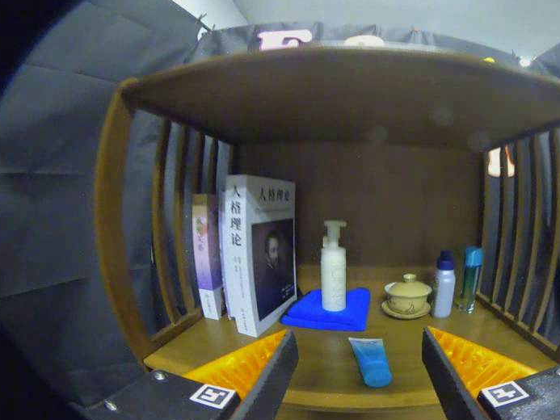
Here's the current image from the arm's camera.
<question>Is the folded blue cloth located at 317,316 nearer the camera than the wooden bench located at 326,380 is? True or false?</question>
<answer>False</answer>
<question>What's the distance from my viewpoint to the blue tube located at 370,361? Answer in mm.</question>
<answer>239 millimeters</answer>
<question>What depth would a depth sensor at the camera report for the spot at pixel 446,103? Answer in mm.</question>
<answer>239 millimeters</answer>
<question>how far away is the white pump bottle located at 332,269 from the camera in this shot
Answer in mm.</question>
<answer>413 millimeters</answer>
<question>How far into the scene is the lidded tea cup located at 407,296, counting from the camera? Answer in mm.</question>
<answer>357 millimeters</answer>
